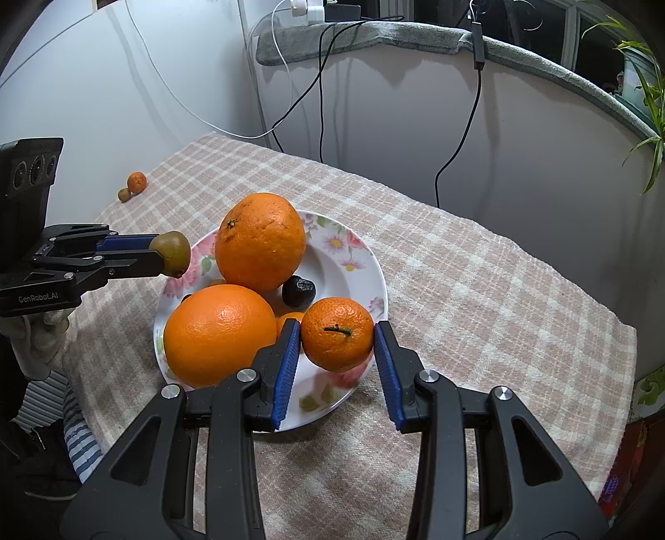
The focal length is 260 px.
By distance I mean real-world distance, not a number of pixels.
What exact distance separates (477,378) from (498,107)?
32.9cm

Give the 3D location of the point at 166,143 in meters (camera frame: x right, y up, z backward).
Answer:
(-0.350, 0.247, -0.407)

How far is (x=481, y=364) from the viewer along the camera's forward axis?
0.522 ft

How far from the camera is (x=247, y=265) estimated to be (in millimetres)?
157

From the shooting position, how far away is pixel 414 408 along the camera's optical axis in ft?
0.23

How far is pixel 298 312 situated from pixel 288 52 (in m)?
0.48

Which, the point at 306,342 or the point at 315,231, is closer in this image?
the point at 306,342

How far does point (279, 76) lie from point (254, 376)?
0.58 metres

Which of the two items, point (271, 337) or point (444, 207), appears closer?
point (271, 337)

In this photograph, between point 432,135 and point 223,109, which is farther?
point 223,109

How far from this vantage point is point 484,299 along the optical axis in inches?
7.56

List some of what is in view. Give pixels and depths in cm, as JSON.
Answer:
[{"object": "bench", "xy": [477, 291], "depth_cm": 19.7}, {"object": "mandarin", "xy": [337, 335], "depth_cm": 11.0}, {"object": "small dark fruit", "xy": [299, 291], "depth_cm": 18.5}, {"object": "plate", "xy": [373, 270], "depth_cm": 17.9}, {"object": "kiwi", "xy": [171, 253], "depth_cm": 15.2}, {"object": "small green fruit", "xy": [124, 194], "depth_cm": 33.7}]

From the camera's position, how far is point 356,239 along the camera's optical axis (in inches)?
7.73

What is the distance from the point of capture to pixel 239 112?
20.23 inches

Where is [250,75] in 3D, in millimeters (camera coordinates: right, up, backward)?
(-199, 446, -469)

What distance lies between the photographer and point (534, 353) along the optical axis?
15.5 cm

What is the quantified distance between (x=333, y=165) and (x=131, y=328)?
49.5 cm

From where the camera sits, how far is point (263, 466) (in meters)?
0.12
